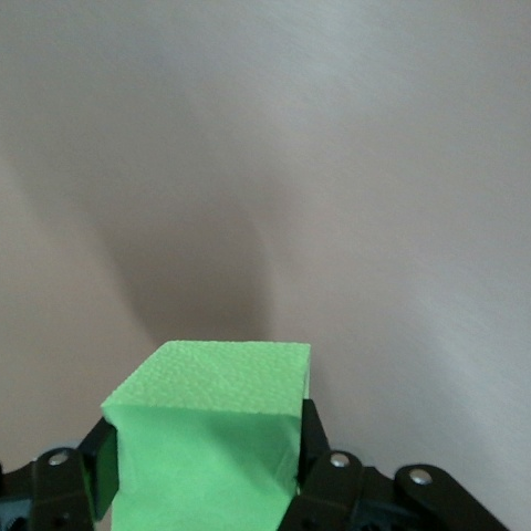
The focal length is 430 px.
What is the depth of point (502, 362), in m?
0.218
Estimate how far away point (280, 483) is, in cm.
12.2
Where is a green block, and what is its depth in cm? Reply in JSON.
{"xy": [207, 415], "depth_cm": 12.0}
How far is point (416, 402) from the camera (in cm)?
23.1
